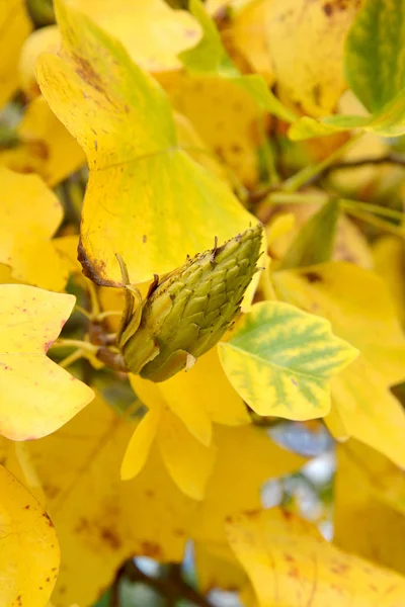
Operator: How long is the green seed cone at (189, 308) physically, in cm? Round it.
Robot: 6cm
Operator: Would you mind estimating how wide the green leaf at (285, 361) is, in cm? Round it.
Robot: 3cm
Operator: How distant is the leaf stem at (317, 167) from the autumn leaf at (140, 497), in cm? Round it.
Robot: 15cm
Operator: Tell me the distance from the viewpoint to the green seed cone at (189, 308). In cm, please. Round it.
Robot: 35cm
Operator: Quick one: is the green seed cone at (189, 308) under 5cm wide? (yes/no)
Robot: Yes
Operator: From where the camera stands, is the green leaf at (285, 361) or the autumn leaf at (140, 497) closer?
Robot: The green leaf
